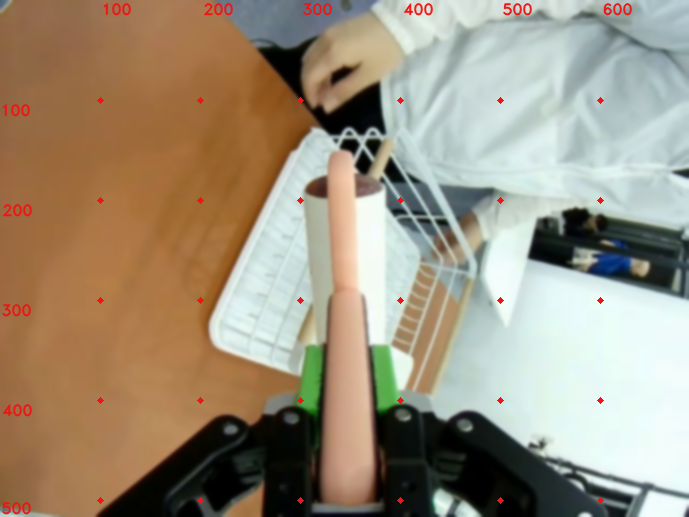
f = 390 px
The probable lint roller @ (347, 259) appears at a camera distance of 156 millimeters.
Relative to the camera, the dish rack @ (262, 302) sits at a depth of 493 millimeters.
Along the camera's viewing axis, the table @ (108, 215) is 319 millimeters out.
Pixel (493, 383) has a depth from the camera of 1501 millimeters.
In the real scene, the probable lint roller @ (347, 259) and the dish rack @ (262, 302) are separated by 357 millimeters, point to point.
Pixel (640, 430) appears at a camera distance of 1125 millimeters.
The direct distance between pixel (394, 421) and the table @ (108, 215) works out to 332 millimeters.
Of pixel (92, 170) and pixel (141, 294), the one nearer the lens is pixel (92, 170).
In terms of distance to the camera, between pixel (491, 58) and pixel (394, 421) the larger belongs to pixel (491, 58).
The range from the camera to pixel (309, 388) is 121 millimeters.
